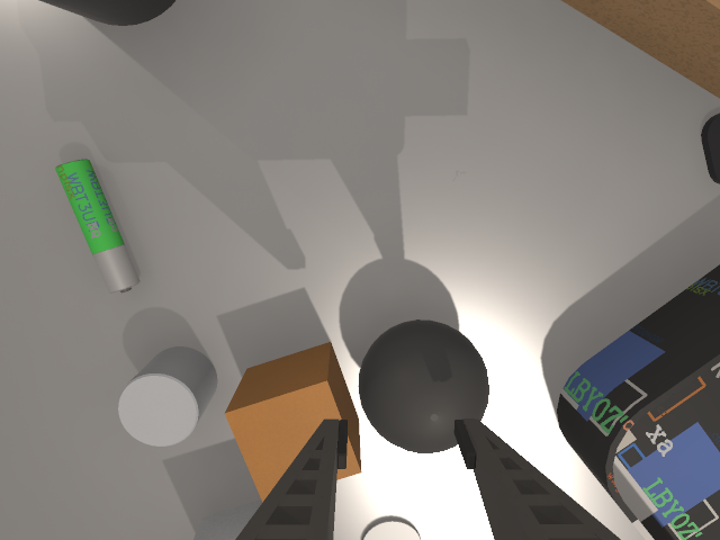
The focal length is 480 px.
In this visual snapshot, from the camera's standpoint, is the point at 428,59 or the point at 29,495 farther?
the point at 29,495

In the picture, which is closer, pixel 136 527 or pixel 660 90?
pixel 660 90

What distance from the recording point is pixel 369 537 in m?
0.193

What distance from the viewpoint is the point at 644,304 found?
0.583 ft

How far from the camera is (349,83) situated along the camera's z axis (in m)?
0.159

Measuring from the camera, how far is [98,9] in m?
0.131

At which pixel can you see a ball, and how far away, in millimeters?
(422, 385), 138 millimeters

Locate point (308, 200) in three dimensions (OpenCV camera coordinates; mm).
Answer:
(-18, -24, 166)

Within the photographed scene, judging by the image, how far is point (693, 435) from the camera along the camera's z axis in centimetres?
18.6

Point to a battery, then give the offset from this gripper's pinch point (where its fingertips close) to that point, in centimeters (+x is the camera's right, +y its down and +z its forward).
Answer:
[98,225], offset (-9.6, -5.6, 3.0)

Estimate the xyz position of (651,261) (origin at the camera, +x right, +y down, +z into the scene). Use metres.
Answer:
(0.106, -0.003, 0.174)

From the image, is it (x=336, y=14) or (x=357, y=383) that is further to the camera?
(x=357, y=383)

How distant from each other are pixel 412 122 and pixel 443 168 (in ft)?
0.062

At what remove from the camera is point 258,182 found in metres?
0.165

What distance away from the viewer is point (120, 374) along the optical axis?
0.178 meters

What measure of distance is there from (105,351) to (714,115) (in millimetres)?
231

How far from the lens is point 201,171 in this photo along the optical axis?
0.163m

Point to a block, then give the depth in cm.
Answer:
(290, 412), 14.7 cm

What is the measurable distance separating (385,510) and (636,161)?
6.39 inches

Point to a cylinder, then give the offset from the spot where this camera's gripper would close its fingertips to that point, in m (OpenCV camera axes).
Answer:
[168, 396], offset (-0.073, -0.001, 0.027)

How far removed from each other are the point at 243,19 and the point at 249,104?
1.02 inches
